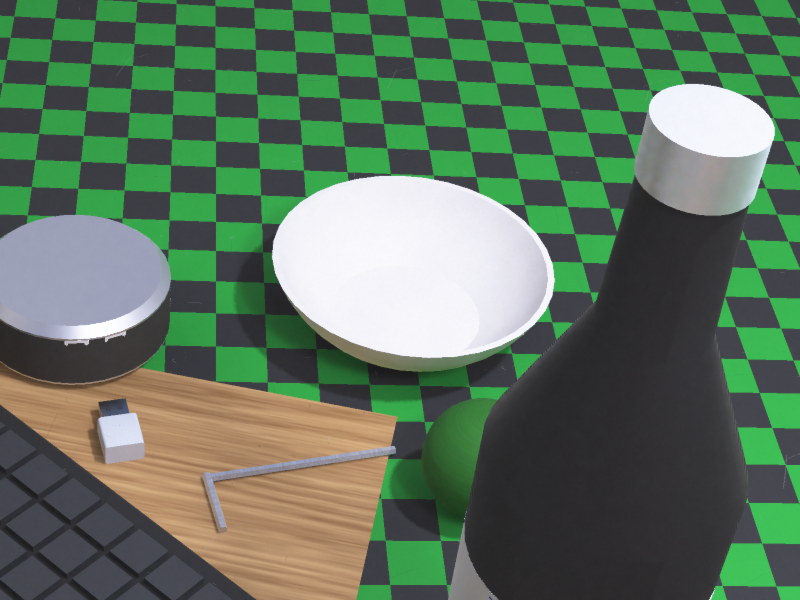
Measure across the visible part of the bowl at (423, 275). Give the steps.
True size ≈ 12.9 cm
Edge pixels: (273, 252), (551, 295)
Size in the image = √((551 - 273)² + (295 - 252)²) = 281 px
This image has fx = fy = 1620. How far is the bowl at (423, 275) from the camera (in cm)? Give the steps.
Depth = focal length · true size / size in the image = 1620 · 12.9 / 281 = 74.4 cm
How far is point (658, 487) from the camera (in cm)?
42.3
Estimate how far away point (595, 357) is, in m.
0.419
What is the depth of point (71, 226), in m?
0.744
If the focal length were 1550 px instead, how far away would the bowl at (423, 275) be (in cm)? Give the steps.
Depth = focal length · true size / size in the image = 1550 · 12.9 / 281 = 71.2 cm
